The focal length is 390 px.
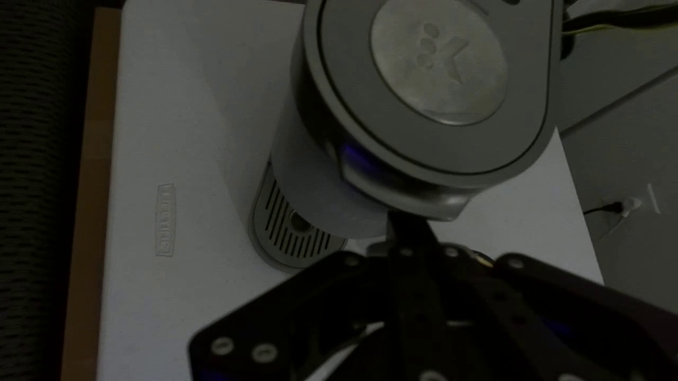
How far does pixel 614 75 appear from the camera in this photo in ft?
2.706

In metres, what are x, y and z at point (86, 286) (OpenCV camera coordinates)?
(-0.252, 0.094, 0.387)

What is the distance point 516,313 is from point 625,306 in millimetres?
34

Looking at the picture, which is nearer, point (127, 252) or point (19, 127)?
point (127, 252)

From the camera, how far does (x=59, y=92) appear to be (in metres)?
0.454

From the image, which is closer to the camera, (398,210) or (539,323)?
(539,323)

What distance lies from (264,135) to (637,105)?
792 millimetres

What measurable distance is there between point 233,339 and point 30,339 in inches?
16.73

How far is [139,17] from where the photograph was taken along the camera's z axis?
0.453 m

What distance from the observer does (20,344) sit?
37.9 centimetres

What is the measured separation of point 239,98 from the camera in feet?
1.508

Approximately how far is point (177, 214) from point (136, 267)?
0.206 ft

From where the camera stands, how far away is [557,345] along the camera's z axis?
77 millimetres

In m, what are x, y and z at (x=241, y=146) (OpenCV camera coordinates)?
(-0.111, -0.051, 0.442)

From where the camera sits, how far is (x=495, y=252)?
500 millimetres

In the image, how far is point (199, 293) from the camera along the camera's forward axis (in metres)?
0.384

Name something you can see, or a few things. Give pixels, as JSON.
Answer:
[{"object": "lid", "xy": [439, 79]}, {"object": "handle", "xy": [408, 197]}]
